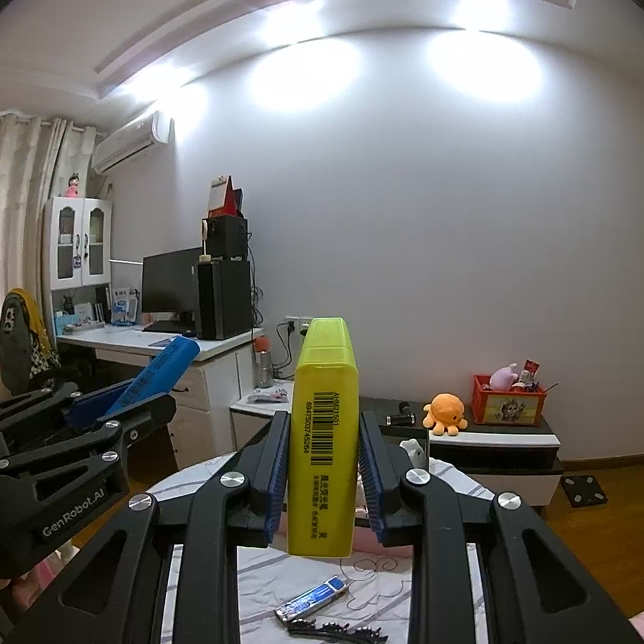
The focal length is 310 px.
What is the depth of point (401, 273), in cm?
135.9
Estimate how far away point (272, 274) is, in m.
1.562
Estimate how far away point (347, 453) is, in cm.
10.4
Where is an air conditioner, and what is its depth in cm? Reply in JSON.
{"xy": [146, 132], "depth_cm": 148.2}
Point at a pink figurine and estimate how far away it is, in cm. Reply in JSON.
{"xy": [502, 381], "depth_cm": 115.5}
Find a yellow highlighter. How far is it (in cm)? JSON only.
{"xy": [324, 430], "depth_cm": 10.7}
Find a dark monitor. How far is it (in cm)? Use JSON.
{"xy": [168, 274], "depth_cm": 159.4}
